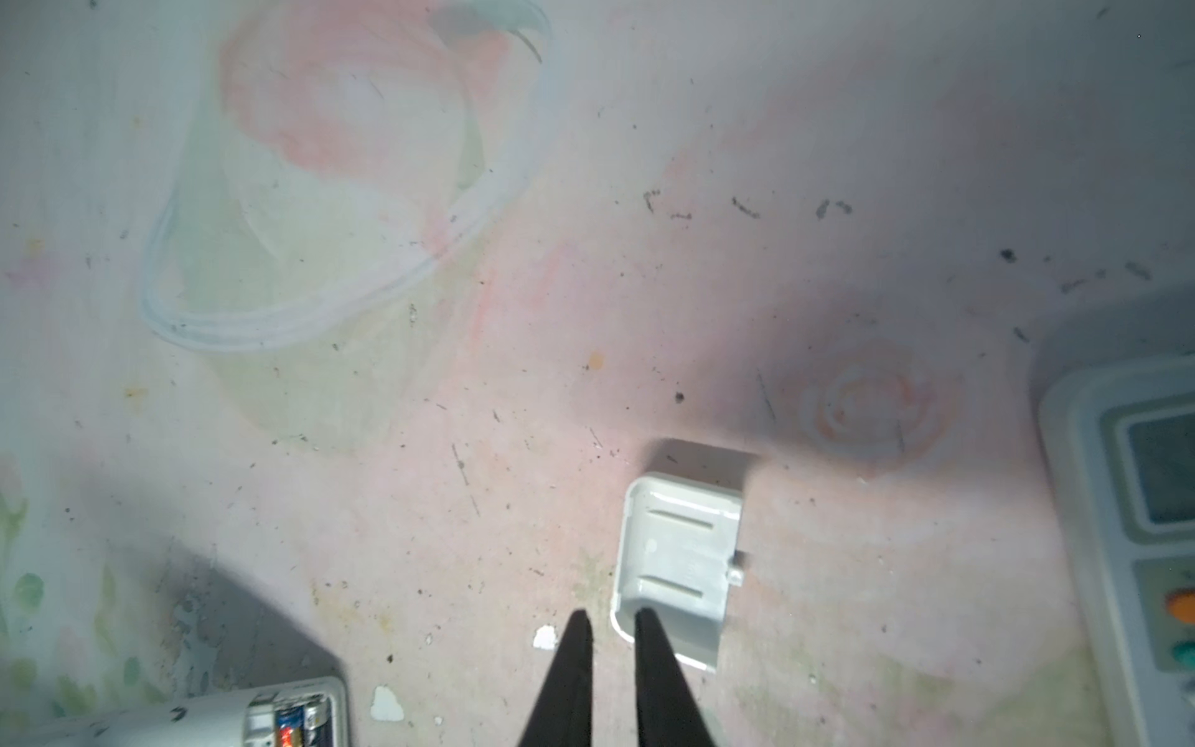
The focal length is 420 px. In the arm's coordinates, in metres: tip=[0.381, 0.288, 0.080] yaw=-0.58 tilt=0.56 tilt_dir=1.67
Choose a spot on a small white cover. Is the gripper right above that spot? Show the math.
Small white cover: at (679, 557)
Where the gripper would land: (660, 543)
Error right in the image: about 0.006 m
Error up in the image: about -0.003 m
Image right, in the arm's axes = (cos(yaw), sin(yaw)) = (cos(-0.58), sin(-0.58)) = (0.836, -0.548)
Image up, in the arm's axes = (-sin(yaw), cos(yaw)) = (0.548, 0.836)
Move = error right * image right + error up * image up = 0.006 * (0.836, -0.548) + (-0.003) * (0.548, 0.836) = (0.003, -0.006) m
New position = tip + move = (0.381, 0.288) + (0.003, -0.006) = (0.384, 0.282) m
Length of the move = sqrt(0.003^2 + (-0.006)^2) = 0.007 m
Lined up (within 0.02 m)? 0.007 < 0.02, so yes
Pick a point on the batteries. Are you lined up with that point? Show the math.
Batteries: at (299, 718)
Where the gripper would land: (660, 543)
Error right in the image: about -0.175 m
Error up in the image: about -0.100 m
Image right, in the arm's axes = (cos(yaw), sin(yaw)) = (cos(-0.58), sin(-0.58)) = (0.836, -0.548)
Image up, in the arm's axes = (-sin(yaw), cos(yaw)) = (0.548, 0.836)
Move = error right * image right + error up * image up = -0.175 * (0.836, -0.548) + (-0.100) * (0.548, 0.836) = (-0.201, 0.012) m
New position = tip + move = (0.381, 0.288) + (-0.201, 0.012) = (0.180, 0.300) m
Length of the move = sqrt((-0.201)^2 + 0.012^2) = 0.201 m
Lined up (within 0.02 m)? 0.201 >= 0.02, so no
